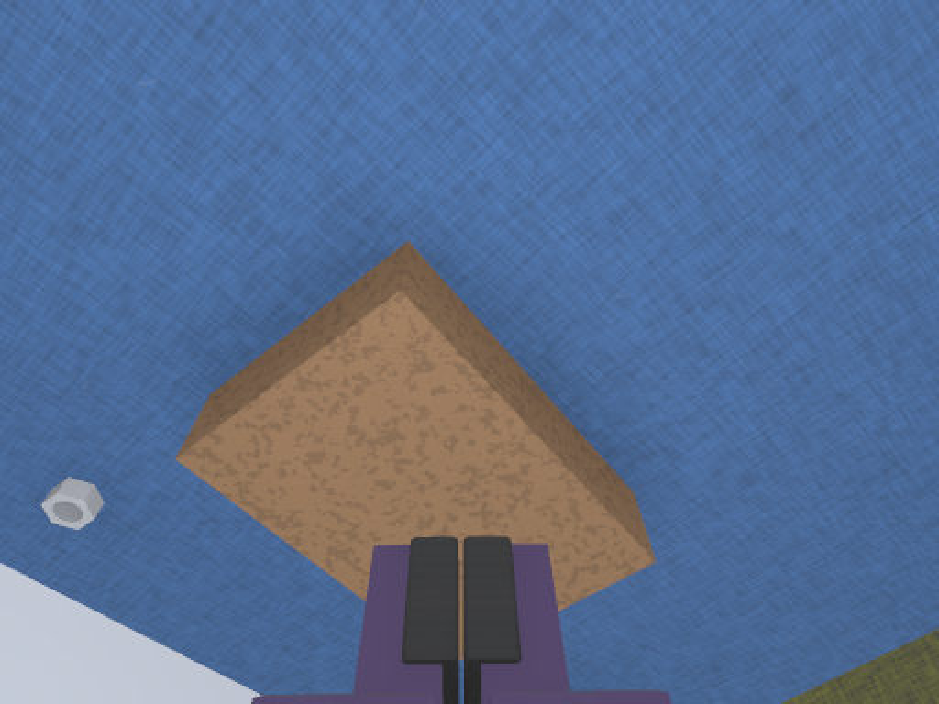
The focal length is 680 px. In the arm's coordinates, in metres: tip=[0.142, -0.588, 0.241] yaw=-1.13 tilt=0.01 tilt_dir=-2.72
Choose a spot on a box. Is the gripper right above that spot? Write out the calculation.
Box: pixel (411, 440)
Going straight down, the gripper lands at: (459, 227)
Gap right in the picture: about -0.017 m
Gap up in the picture: about -0.063 m
Picture right, in the arm's axes = (cos(yaw), sin(yaw)) = (cos(-1.13), sin(-1.13)) = (0.427, -0.904)
Picture up, in the arm's axes = (-sin(yaw), cos(yaw)) = (0.904, 0.427)
Move = gap right * picture right + gap up * picture up = -0.017 * (0.427, -0.904) + (-0.063) * (0.904, 0.427) = (-0.064, -0.012) m
New position = tip + move = (0.142, -0.588) + (-0.064, -0.012) = (0.078, -0.600) m
Distance to move = sqrt((-0.064)^2 + (-0.012)^2) = 0.065 m
Lined up (within 0.02 m)? 0.065 >= 0.02, so no
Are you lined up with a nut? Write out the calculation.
Nut: pixel (70, 510)
Going straight down, the gripper lands at: (459, 227)
Gap right in the picture: about -0.174 m
Gap up in the picture: about -0.130 m
Picture right, in the arm's axes = (cos(yaw), sin(yaw)) = (cos(-1.13), sin(-1.13)) = (0.427, -0.904)
Picture up, in the arm's axes = (-sin(yaw), cos(yaw)) = (0.904, 0.427)
Move = gap right * picture right + gap up * picture up = -0.174 * (0.427, -0.904) + (-0.130) * (0.904, 0.427) = (-0.192, 0.102) m
New position = tip + move = (0.142, -0.588) + (-0.192, 0.102) = (-0.050, -0.486) m
Distance to move = sqrt((-0.192)^2 + 0.102^2) = 0.217 m
Lined up (within 0.02 m)? 0.217 >= 0.02, so no
